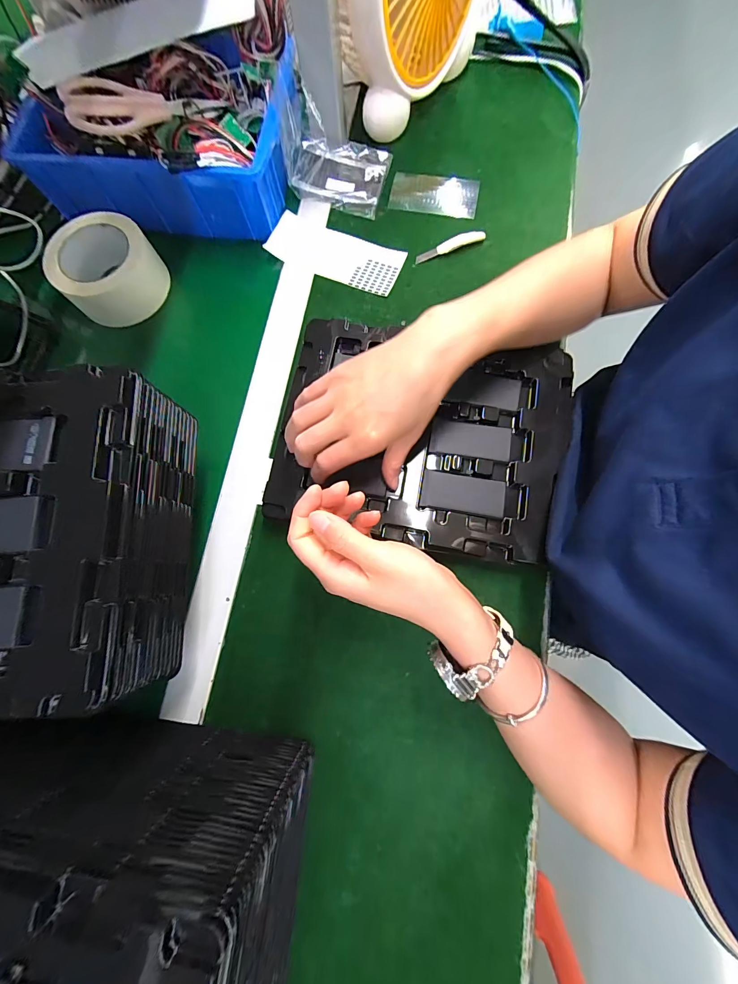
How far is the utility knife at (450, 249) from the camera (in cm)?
42.9
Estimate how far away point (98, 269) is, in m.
0.386
